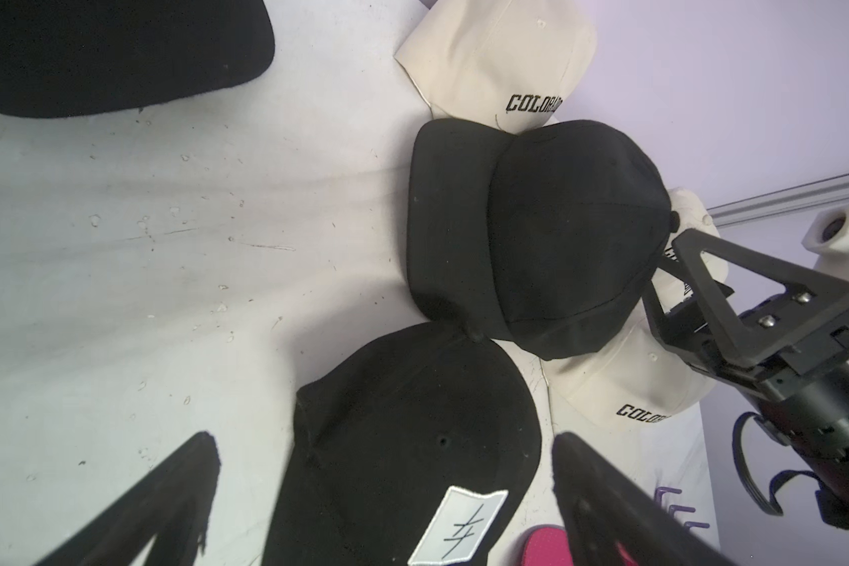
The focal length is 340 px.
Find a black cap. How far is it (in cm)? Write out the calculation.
Pixel: (538, 228)
Opposite edges: (537, 354), (540, 128)
Size in the image = √((540 - 537)² + (354 - 128)²) = 226 px
Physical size ≈ 18.2 cm
Depth = focal length × physical size / size in the image = 340 × 18.2 / 226 = 27.4 cm
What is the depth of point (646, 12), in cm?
35.0
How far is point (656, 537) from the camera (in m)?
0.062
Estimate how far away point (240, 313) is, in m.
0.194
